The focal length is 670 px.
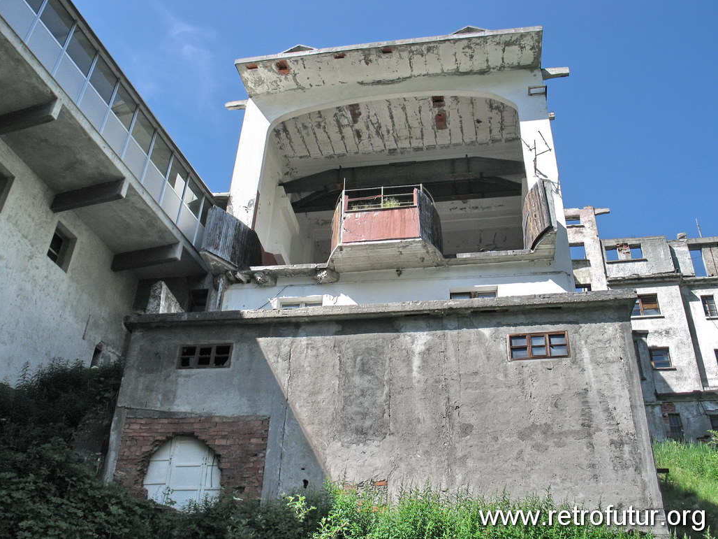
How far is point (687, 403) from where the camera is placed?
25.8m

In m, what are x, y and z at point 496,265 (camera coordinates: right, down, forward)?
(3.51, -0.11, 17.13)

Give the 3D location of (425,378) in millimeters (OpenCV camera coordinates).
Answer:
(1184, 1934, 11899)

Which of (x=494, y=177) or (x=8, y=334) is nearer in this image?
(x=8, y=334)

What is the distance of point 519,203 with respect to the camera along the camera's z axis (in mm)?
23909

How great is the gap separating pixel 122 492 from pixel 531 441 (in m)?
6.61

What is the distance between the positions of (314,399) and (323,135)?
12611mm

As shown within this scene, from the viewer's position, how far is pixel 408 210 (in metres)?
17.2

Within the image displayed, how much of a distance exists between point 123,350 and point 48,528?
374 inches

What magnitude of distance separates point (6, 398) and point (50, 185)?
5396 mm

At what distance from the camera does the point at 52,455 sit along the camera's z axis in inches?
409

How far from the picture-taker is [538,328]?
476 inches

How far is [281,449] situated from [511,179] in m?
14.3

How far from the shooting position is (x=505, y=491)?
10.6 m

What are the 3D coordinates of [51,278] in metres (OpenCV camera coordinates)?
(-7.14, 0.21, 15.54)

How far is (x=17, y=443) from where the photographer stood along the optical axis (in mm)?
11513

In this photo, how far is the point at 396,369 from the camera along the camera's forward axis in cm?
1209

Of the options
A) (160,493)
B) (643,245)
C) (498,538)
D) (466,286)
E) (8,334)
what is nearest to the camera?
(498,538)

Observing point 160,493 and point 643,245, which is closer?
point 160,493

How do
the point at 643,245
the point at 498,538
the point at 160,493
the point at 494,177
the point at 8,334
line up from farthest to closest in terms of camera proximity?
the point at 643,245 > the point at 494,177 > the point at 8,334 > the point at 160,493 > the point at 498,538

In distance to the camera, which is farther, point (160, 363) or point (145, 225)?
point (145, 225)

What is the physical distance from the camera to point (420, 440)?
11337mm

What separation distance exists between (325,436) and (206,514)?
2.35 meters
